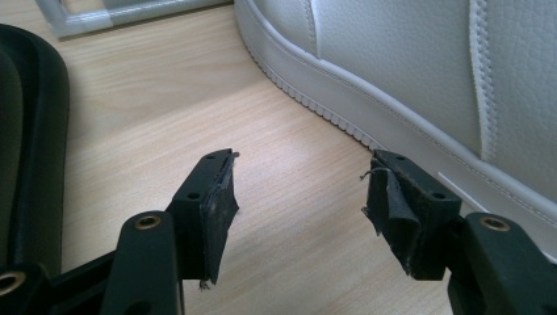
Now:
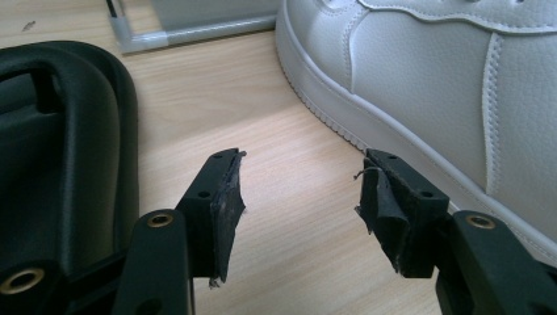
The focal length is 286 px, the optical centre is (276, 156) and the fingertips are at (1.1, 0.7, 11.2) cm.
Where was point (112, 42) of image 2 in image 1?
[45, 26]
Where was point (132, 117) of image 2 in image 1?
[60, 105]
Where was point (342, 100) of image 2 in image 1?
[308, 68]
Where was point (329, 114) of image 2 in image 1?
[297, 88]
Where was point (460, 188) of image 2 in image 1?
[450, 156]
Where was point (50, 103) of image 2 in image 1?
out of view
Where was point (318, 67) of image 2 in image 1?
[279, 33]
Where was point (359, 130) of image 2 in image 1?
[331, 102]
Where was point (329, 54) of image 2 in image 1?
[289, 15]
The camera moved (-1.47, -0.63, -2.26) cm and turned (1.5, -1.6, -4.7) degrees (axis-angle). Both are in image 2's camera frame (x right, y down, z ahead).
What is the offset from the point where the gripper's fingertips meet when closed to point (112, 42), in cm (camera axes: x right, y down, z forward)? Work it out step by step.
In image 1: (45, 26)
Lens distortion: small
Corrected for the turn = (45, 26) rotated by (-1.5, 1.6, 4.7) degrees = (71, 20)
Disparity in x = 71 - 112 = -41 px
Pixels from centre = 71 - 276 = -205 px
Depth = (focal length * move right - pixels from centre * move ahead) / disparity = (286 * (-1.47) - (-205) * (-2.26)) / (-41) = (-420.42 - 463.3) / (-41) = -883.72 / (-41) = 21.6 cm
Right of the camera: about -12.6 cm
Down from the camera: about -8.7 cm
From the fingertips = (right, down, depth) - fingertips = (-12.6, -8.7, 21.6) - (1.1, 0.7, 11.2) = (-13.7, -9.4, 10.4) cm
Is that point where the fingertips would close? no
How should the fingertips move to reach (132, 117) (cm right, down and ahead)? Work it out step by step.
In image 1: (60, 105)
Lens distortion: small
Corrected for the turn = (60, 105) rotated by (-1.5, 1.6, 4.7) degrees = (78, 97)
Disparity in x = 78 - 132 = -54 px
Pixels from centre = 78 - 276 = -198 px
Depth = (focal length * move right - pixels from centre * move ahead) / disparity = (286 * (-1.47) - (-198) * (-2.26)) / (-54) = (-420.42 - 447.48) / (-54) = -867.9 / (-54) = 16.1 cm
Right of the camera = (x - centre x) * depth / focal length = (132 - 276) * 16.1 / 286 = -8.1 cm
Down from the camera = (y - centre y) * depth / focal length = (117 - 156) * 16.1 / 286 = -2.2 cm
From the fingertips = (right, down, depth) - fingertips = (-8.1, -2.2, 16.1) - (1.1, 0.7, 11.2) = (-9.2, -2.9, 4.9) cm
Is that point where the fingertips would close? no
